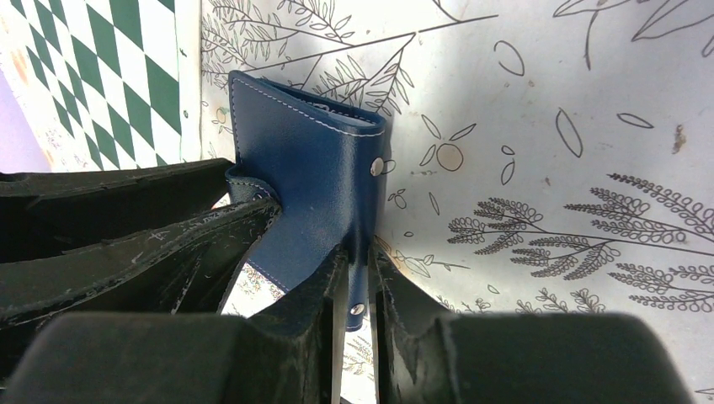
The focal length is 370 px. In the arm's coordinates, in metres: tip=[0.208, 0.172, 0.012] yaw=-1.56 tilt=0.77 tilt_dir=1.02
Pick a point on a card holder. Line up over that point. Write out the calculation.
Card holder: pixel (311, 140)
Where the gripper would land: (358, 250)
Error right in the image ≈ -0.018 m
Error up in the image ≈ 0.044 m
Image right, in the arm's axes = (cos(yaw), sin(yaw)) = (cos(-1.56), sin(-1.56)) = (0.011, -1.000)
Image up, in the arm's axes = (-sin(yaw), cos(yaw)) = (1.000, 0.011)
Move = error right × image right + error up × image up = -0.018 × (0.011, -1.000) + 0.044 × (1.000, 0.011) = (0.044, 0.018) m
New position = tip + move = (0.208, 0.172) + (0.044, 0.018) = (0.252, 0.190) m
Length of the move = √(0.044² + 0.018²) = 0.048 m
Lined up already (within 0.02 m)? 0.048 ≥ 0.02, so no
